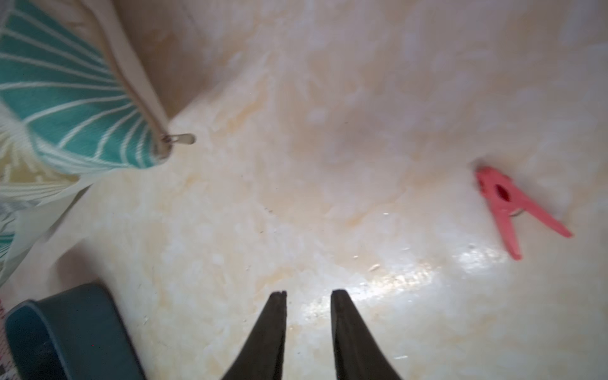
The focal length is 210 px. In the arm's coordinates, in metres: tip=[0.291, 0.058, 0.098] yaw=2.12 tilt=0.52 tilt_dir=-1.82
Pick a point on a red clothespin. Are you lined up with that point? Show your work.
Red clothespin: at (507, 199)
Where the gripper would land: (351, 242)
Error right in the picture ≈ 0.096 m
Error up in the picture ≈ 0.041 m
Picture right, in the arm's axes = (cos(yaw), sin(yaw)) = (cos(2.12), sin(2.12)) = (-0.522, 0.853)
Picture up, in the arm's axes = (-sin(yaw), cos(yaw)) = (-0.853, -0.522)
Move = error right × picture right + error up × picture up = 0.096 × (-0.522, 0.853) + 0.041 × (-0.853, -0.522) = (-0.085, 0.060) m
Target = tip + move = (0.291, 0.058) + (-0.085, 0.060) = (0.206, 0.118) m
Distance to move = √((-0.085)² + 0.060²) = 0.104 m
Lined up (within 0.02 m)? 0.104 ≥ 0.02, so no
